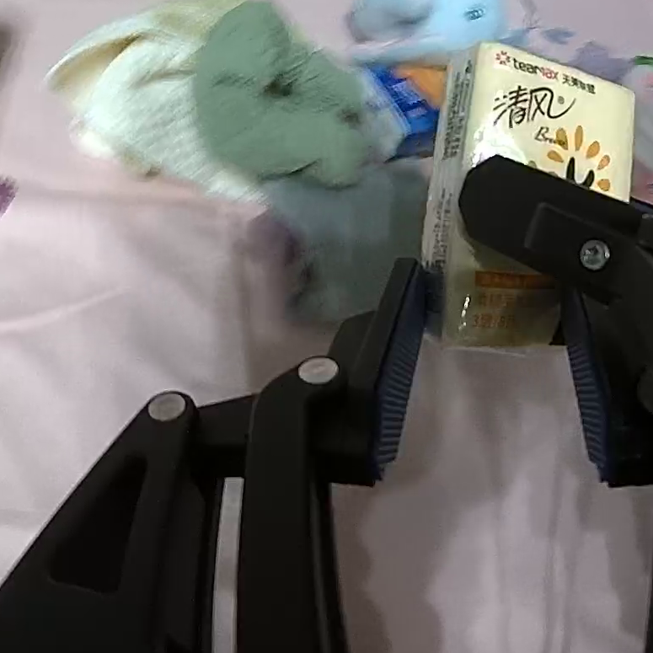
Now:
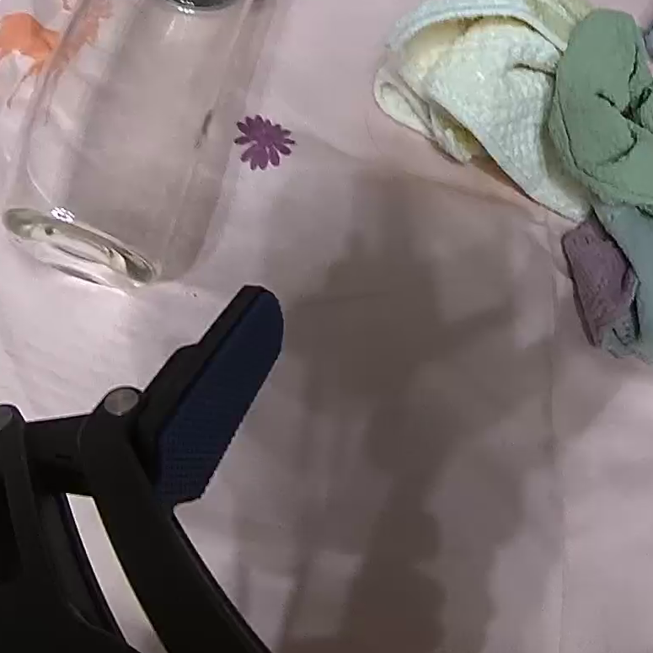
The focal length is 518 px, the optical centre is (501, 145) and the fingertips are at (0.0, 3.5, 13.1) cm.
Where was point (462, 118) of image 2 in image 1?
[107, 134]
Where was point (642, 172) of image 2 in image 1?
[273, 140]
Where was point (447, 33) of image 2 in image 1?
[99, 65]
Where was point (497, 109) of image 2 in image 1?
[134, 118]
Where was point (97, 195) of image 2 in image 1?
out of view
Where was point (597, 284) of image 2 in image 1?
[273, 259]
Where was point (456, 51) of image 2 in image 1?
[101, 78]
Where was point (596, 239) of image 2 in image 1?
[270, 218]
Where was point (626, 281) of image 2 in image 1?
[296, 250]
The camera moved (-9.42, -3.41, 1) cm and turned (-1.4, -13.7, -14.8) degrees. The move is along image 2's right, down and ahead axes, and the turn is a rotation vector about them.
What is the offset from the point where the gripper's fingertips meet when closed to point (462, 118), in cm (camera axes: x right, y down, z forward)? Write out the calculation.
Match in image 1: (107, 134)
Lens distortion: too large to triangulate
Depth by eye ≈ 18.5 cm
Right of the camera = (x - centre x) × depth / focal length = (462 - 501) × 18.5 / 518 = -1.4 cm
Down from the camera = (y - centre y) × depth / focal length = (118 - 145) × 18.5 / 518 = -1.0 cm
Offset = (right, down, depth) - fingertips = (-1.4, -1.0, 18.5) - (0.0, 3.5, 13.1) = (-1.4, -4.5, 5.4) cm
Would the fingertips close on that exact spot? no
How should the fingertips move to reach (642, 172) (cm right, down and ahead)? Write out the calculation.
Match in image 1: (273, 140)
Lens distortion: too large to triangulate
Depth by eye ≈ 20.4 cm
Right of the camera ≈ 5.7 cm
Down from the camera ≈ 1.1 cm
Offset = (right, down, depth) - fingertips = (5.7, 1.1, 20.4) - (0.0, 3.5, 13.1) = (5.7, -2.4, 7.3) cm
Would the fingertips close on that exact spot? no
